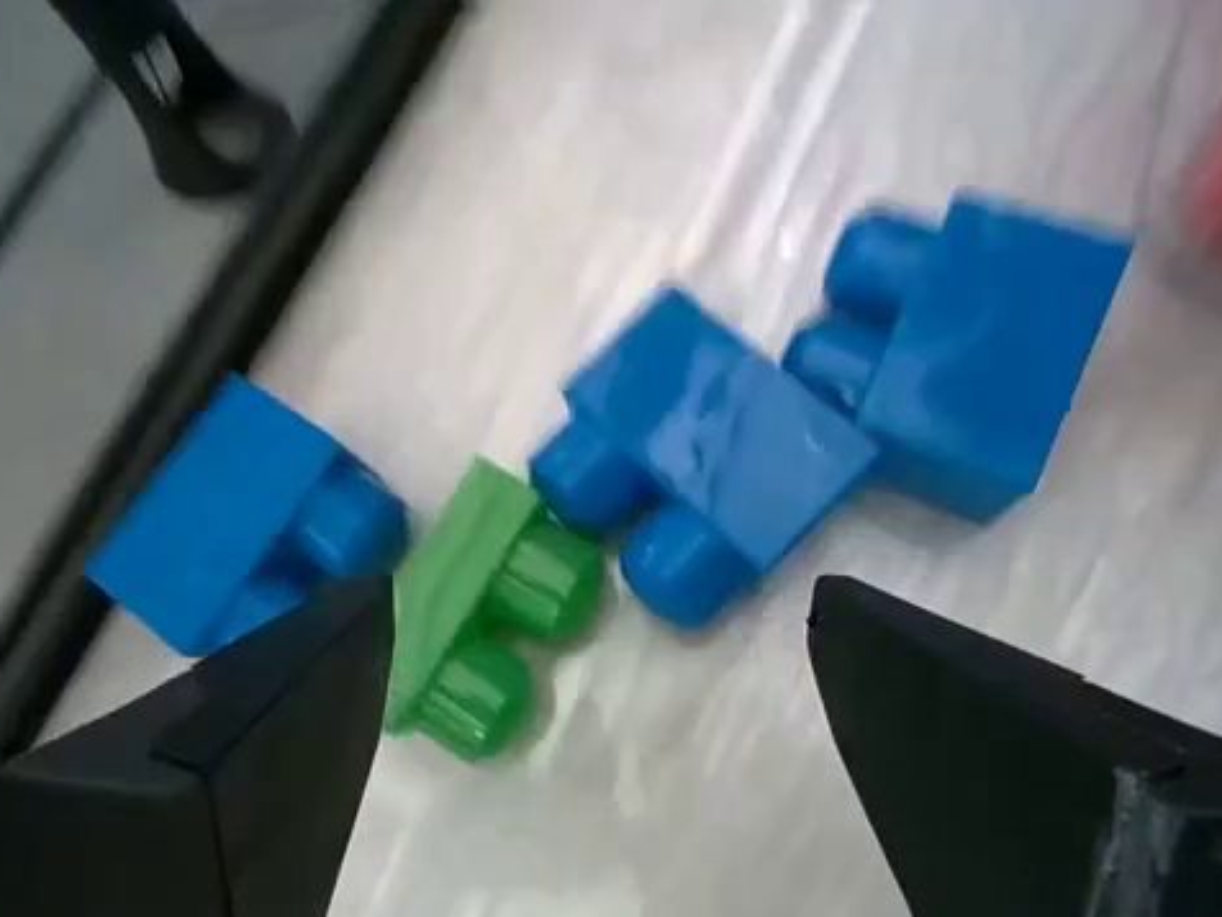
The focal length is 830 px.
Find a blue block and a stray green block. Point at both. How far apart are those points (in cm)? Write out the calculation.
Blue block: at (265, 515), depth ≈ 20.3 cm
Stray green block: at (504, 574), depth ≈ 19.0 cm
Offset in the image plane ≈ 6.0 cm
Depth offset = 20.3 - 19.0 = 1.3 cm
Distance = sqrt(offset in the image plane^2 + depth offset^2) = sqrt(6.0^2 + 1.3^2) = 6.1 cm
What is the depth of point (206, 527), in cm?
20.5
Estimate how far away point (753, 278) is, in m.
0.233
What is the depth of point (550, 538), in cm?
19.2
